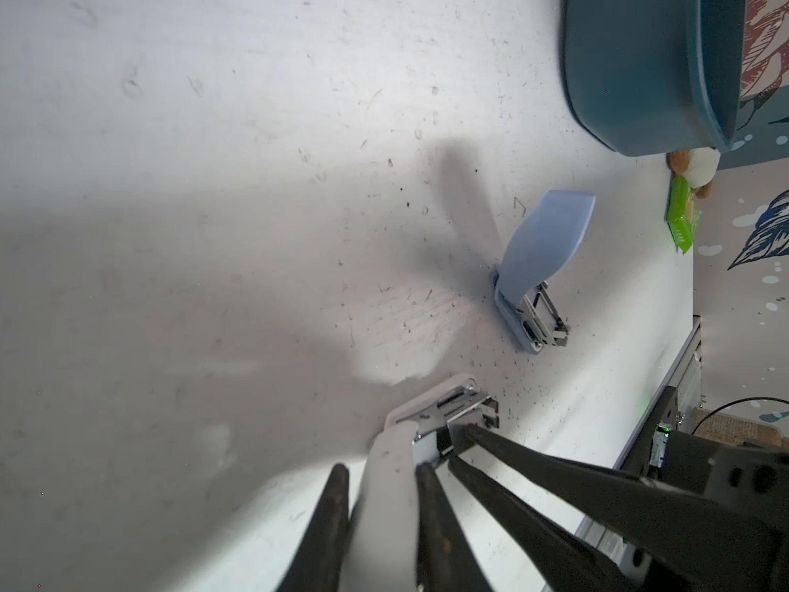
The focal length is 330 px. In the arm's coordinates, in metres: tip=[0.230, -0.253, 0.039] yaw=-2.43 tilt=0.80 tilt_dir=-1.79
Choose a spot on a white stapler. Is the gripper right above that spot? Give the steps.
White stapler: at (387, 512)
Going straight down, the gripper lands at: (326, 444)
Offset right in the image ≈ -0.013 m (as if seen from straight overhead; perspective puts the point's pixel right of the landing spot)
Offset up in the image ≈ 0.007 m (as if seen from straight overhead; perspective puts the point's pixel below the landing spot)
Image right, in the arm's axes = (cos(yaw), sin(yaw)) = (cos(-2.43), sin(-2.43)) = (-0.757, -0.653)
Image up, in the arm's axes = (-sin(yaw), cos(yaw)) = (0.653, -0.757)
Move = offset right × image right + offset up × image up = -0.013 × (-0.757, -0.653) + 0.007 × (0.653, -0.757) = (0.014, 0.003) m
New position = tip + move = (0.230, -0.253) + (0.014, 0.003) = (0.244, -0.250) m
Length of the move = √(0.014² + 0.003²) = 0.014 m
Lined up (within 0.02 m)? 0.014 < 0.02, so yes
